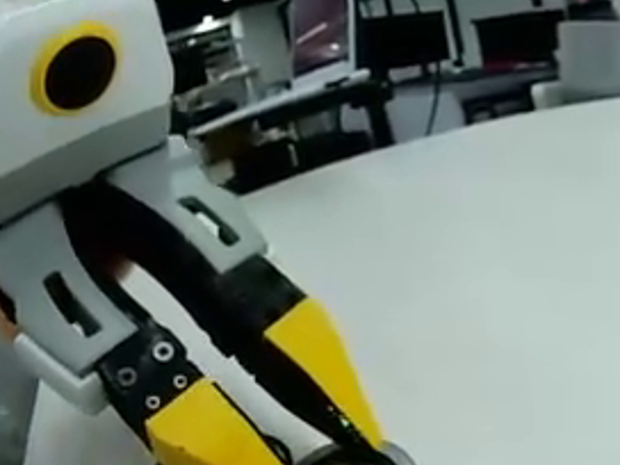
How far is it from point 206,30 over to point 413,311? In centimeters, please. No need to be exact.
~471 centimeters
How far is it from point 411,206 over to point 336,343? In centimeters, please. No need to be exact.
~28 centimeters
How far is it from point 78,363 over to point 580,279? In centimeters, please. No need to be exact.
~23 centimeters
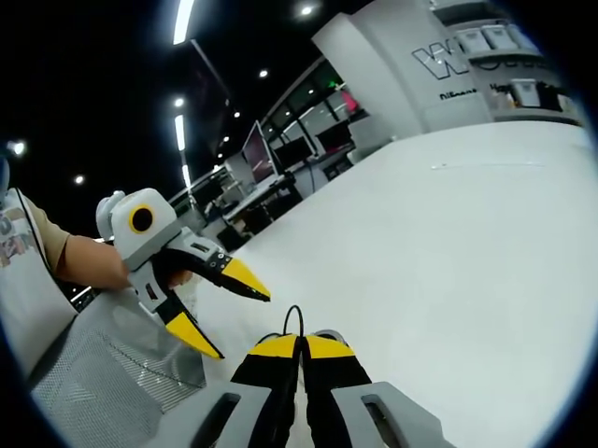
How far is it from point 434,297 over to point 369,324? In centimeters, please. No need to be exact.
~6 centimeters
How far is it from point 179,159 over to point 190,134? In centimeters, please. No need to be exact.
~68 centimeters
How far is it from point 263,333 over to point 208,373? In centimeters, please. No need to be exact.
~10 centimeters
